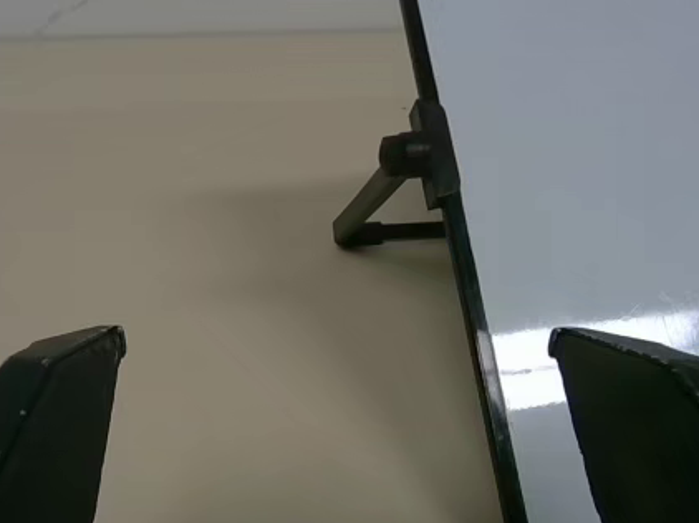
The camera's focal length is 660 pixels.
Find the distance between the point at [506, 141] and the camera. I need it in millimeters. No need to be exact. Reply in plain English.
Roughly 202 mm.
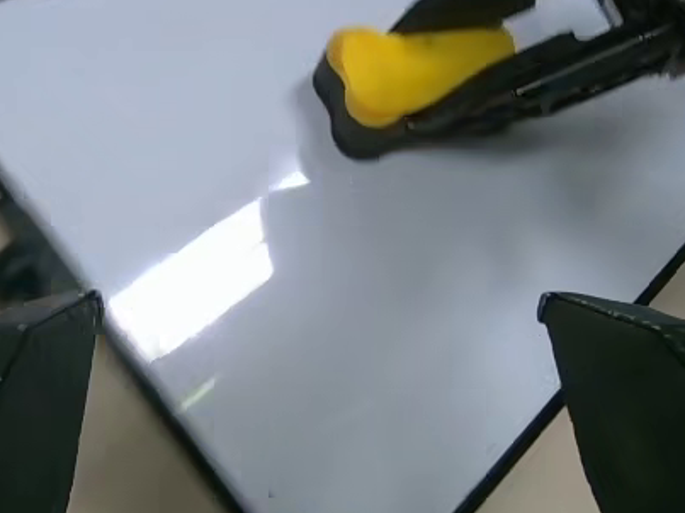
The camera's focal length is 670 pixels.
Find the distance between the point at [308, 126] and the camera. I need it in millimeters. No need to be exact. Reply in plain English.
Roughly 210 mm.
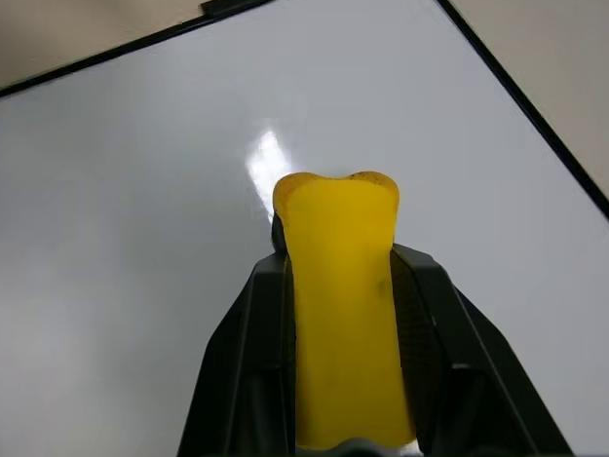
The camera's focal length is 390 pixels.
Find the distance between the point at [339, 365] and the camera. I need it in millimeters. No need to be exact. Reply in plain English.
Roughly 81 mm.
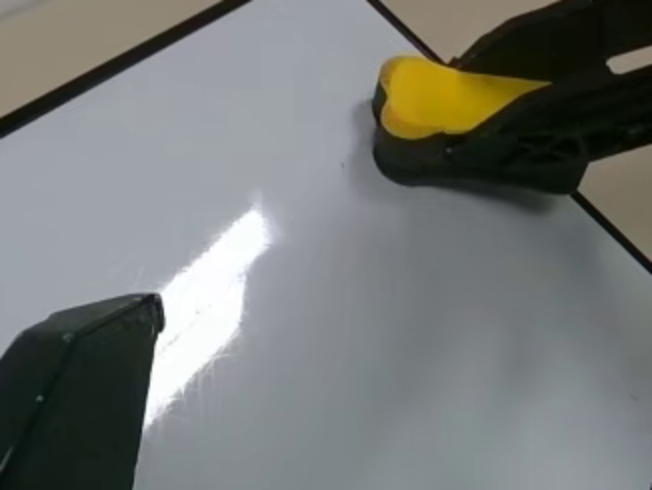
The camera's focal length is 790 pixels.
Find the distance between the point at [39, 369] and the camera. I need it in millimeters. No need to be exact. Reply in plain English.
Roughly 73 mm.
